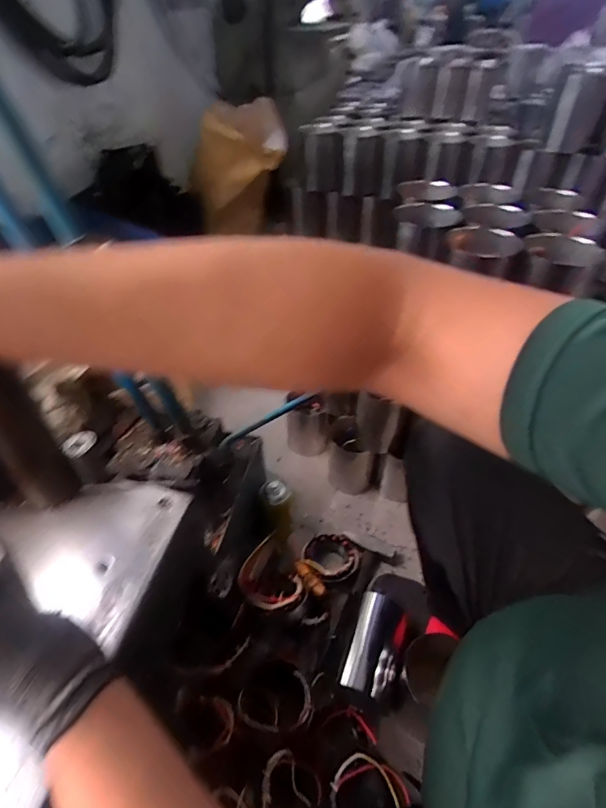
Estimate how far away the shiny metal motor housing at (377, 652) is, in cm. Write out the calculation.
Opposite edges: (391, 599), (363, 695)
True size ≈ 17.8 cm
Size in pixels = sqrt((391 - 363)^2 + (695 - 599)^2) = 100 px
Focal length ≈ 450 px
Depth = focal length * true size / size in pixels = 450 * 17.8 / 100 = 80.1 cm
